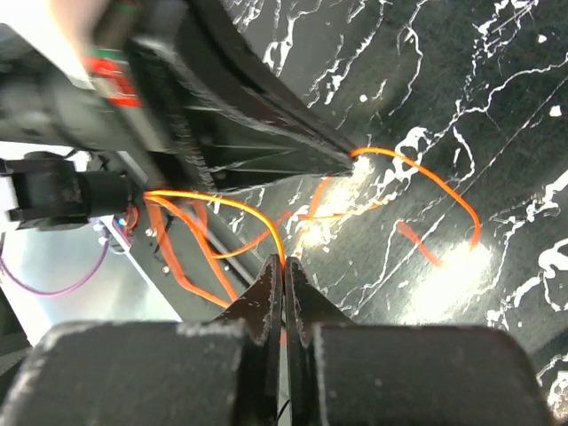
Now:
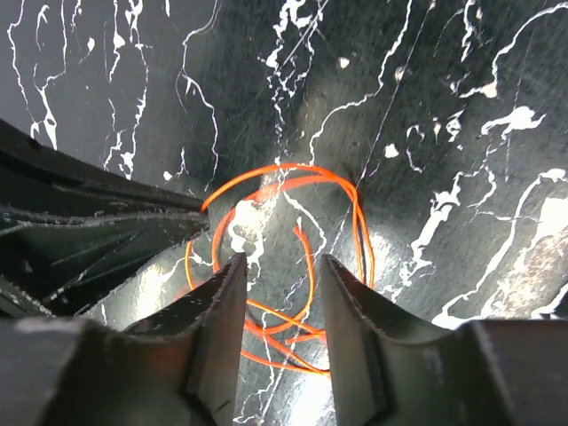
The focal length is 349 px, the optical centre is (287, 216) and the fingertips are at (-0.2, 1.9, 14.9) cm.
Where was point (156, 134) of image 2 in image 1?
[368, 66]
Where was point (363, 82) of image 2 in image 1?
[552, 56]
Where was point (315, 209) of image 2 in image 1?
[474, 144]
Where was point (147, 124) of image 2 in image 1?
[364, 58]
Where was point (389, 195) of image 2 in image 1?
[541, 145]
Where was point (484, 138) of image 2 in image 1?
out of view
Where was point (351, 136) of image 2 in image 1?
[526, 94]
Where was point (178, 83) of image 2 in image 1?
[402, 33]
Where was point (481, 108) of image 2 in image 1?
out of view
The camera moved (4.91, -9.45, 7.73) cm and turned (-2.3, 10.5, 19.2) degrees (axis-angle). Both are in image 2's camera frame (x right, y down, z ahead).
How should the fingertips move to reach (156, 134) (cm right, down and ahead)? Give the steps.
Same point in image 1: (368, 66)
Lens distortion: small
Corrected for the turn = (368, 66) rotated by (2.3, -10.5, -19.2) degrees = (249, 43)
Parallax in x = 249 - 156 = 93 px
Pixels from centre = 249 - 287 = -38 px
Depth = (focal length · move right - pixels from centre · move ahead) / parallax = (349 · 4.91 - (-38) · 7.73) / 93 = (1713.59 - (-293.74)) / 93 = 2007.33 / 93 = 21.6 cm
Right of the camera = (x - centre x) · depth / focal length = (156 - 287) · 21.6 / 349 = -8.1 cm
Down from the camera = (y - centre y) · depth / focal length = (134 - 216) · 21.6 / 349 = -5.1 cm
Offset = (right, down, depth) - fingertips = (-8.1, -5.1, 21.6) - (-0.2, 1.9, 14.9) = (-7.9, -7.0, 6.7) cm
Would closing now pinch that exact spot? no
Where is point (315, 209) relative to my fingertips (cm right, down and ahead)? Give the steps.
Same point in image 1: (474, 144)
Lens distortion: small
Corrected for the turn = (474, 144) rotated by (2.3, -10.5, -19.2) degrees = (368, 91)
Parallax in y = 91 - 209 = -118 px
Pixels from centre = 91 - 216 = -125 px
Depth = (focal length · move down - pixels from centre · move ahead) / parallax = (349 · (-9.45) - (-125) · 7.73) / (-118) = (-3298.05 - (-966.25)) / (-118) = -2331.8 / (-118) = 19.8 cm
Right of the camera = (x - centre x) · depth / focal length = (315 - 287) · 19.8 / 349 = 1.6 cm
Down from the camera = (y - centre y) · depth / focal length = (209 - 216) · 19.8 / 349 = -0.4 cm
Offset = (right, down, depth) - fingertips = (1.6, -0.4, 19.8) - (-0.2, 1.9, 14.9) = (1.8, -2.3, 4.9) cm
Would closing now pinch that exact spot? no
